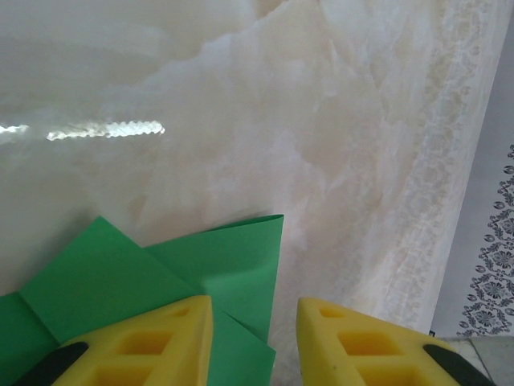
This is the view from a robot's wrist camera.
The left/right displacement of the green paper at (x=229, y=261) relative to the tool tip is 7 millimetres left.
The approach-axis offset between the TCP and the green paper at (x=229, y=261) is 6 millimetres.
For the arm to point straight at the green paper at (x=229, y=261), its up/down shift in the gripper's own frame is 14 millimetres up.
